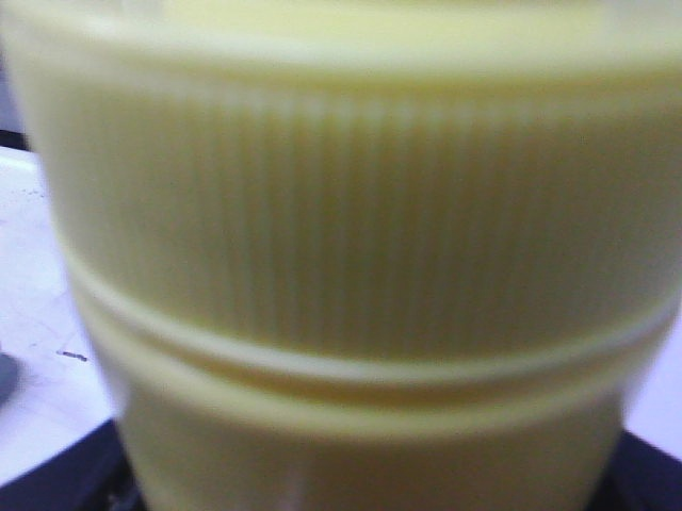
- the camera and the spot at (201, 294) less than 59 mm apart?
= no
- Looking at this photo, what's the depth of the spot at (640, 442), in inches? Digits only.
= 2.8
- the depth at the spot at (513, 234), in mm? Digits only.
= 91
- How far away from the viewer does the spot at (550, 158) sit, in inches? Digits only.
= 5.3
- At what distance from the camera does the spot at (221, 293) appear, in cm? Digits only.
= 10.5
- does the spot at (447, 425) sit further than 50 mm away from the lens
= yes
